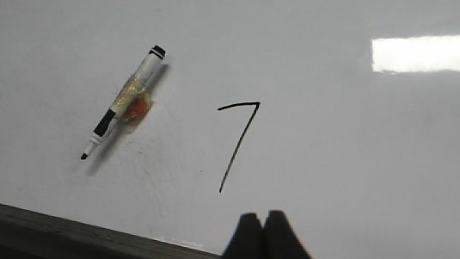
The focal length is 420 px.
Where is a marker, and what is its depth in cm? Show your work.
Position in the image: (135, 86)
Opposite edges: (81, 159), (163, 49)
Span in the image = √((163 − 81)² + (159 − 49)²) = 137 px
True span ≈ 13.8 cm
Distance = focal length × true span ÷ span in the image = 420 × 13.8 ÷ 137 = 42.3 cm
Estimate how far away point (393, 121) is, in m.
0.341
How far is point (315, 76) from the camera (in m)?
0.381
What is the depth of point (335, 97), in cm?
36.7
